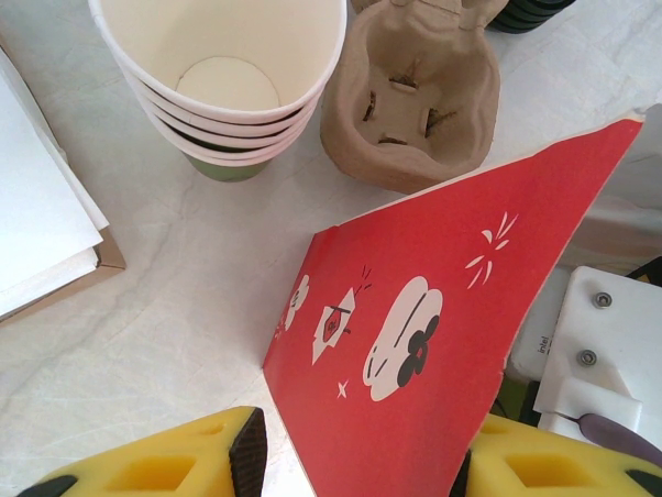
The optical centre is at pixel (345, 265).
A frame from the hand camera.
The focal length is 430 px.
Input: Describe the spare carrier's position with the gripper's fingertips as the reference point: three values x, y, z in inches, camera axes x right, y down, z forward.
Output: (1.8, -6.2, 8.3)
